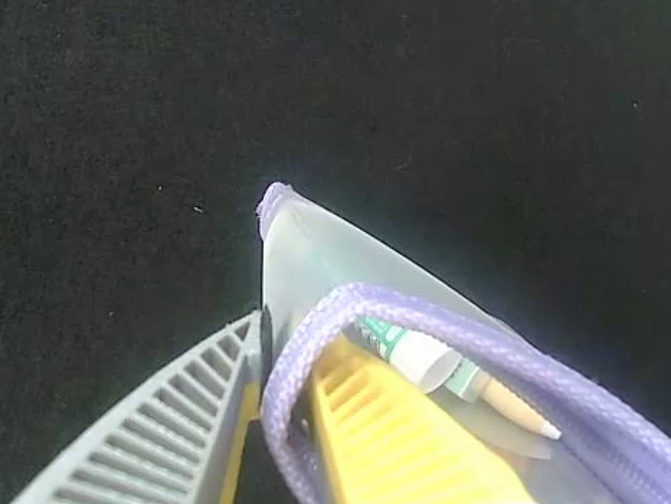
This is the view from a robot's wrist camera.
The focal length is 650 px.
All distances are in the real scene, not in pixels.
What distance separates the spot at (481, 258) from the spot at (120, 316)? Reply in plain English. -> Approximately 17.3 cm.
How far from the camera would you say the spot at (120, 316) is? Reply in plain English. -> The camera is 28.5 cm from the spot at (120, 316).
Estimate depth: the spot at (560, 357). Reply in plain English. -> Its depth is about 32.8 cm.
Let me know the depth of the spot at (437, 422). Reply in plain English. -> 9.9 cm or so.
Distance of the spot at (190, 12) from the lens? Reply in plain English. -> Maybe 31.3 cm.
Tell me how far into the scene the spot at (481, 258) sits, measured from the camera. Reply in plain English. -> About 32.6 cm.
